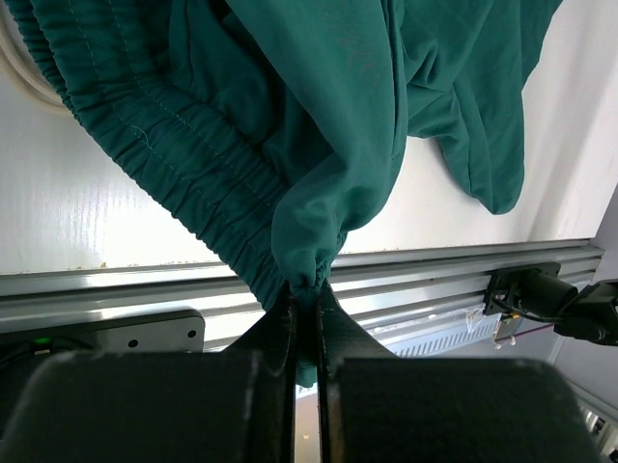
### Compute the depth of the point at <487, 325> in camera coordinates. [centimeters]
The point at <487, 325> sits about 57.6 centimeters away.

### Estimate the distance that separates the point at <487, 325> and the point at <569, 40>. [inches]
15.6 inches

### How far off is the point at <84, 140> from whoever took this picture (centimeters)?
I'd estimate 20.4 centimeters.

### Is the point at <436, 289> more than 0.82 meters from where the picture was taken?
nope

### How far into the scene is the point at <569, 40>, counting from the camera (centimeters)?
It's 42.9 centimeters away.

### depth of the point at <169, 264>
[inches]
Somewhere near 10.3 inches.

